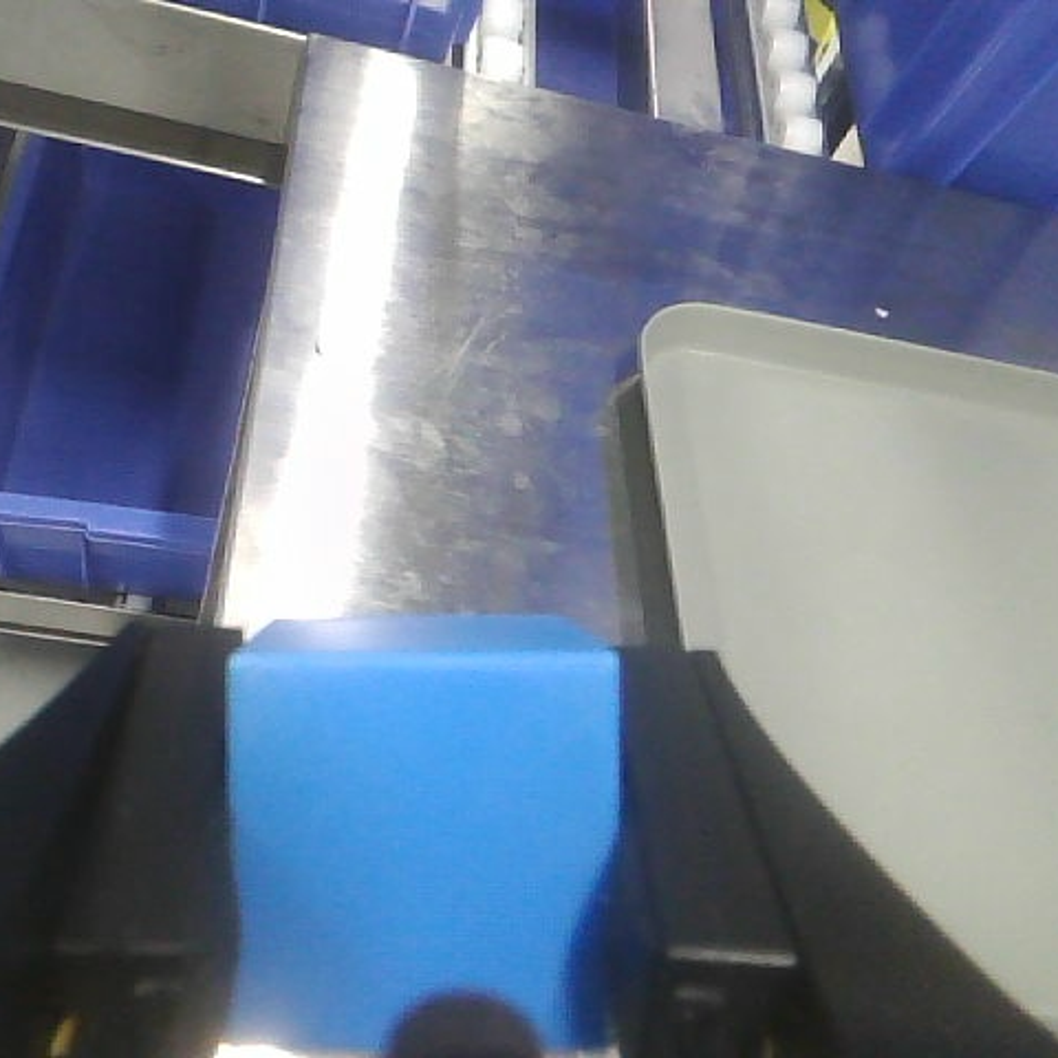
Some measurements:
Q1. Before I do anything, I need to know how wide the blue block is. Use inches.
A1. 1.3 inches

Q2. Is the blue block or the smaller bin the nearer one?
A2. the blue block

